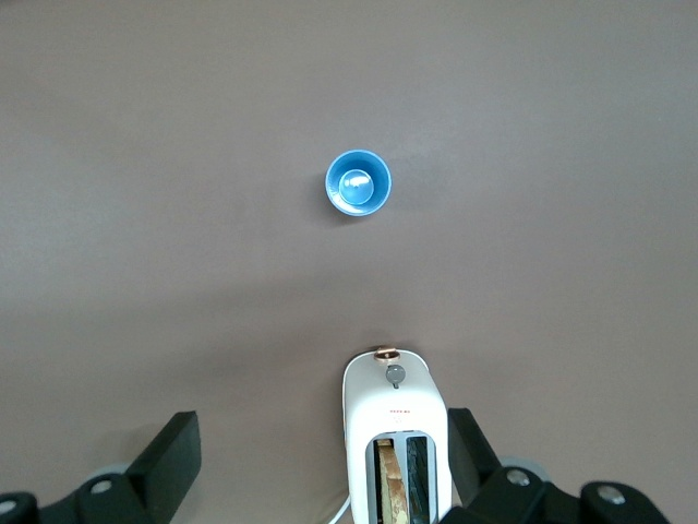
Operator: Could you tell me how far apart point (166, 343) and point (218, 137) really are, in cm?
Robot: 33.2 centimeters.
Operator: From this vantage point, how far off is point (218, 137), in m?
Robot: 0.623 meters.
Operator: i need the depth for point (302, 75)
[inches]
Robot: 24.1 inches.
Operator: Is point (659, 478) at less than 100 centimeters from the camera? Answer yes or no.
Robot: Yes.
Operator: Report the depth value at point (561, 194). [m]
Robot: 0.637 meters.
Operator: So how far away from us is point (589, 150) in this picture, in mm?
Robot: 627 millimeters.
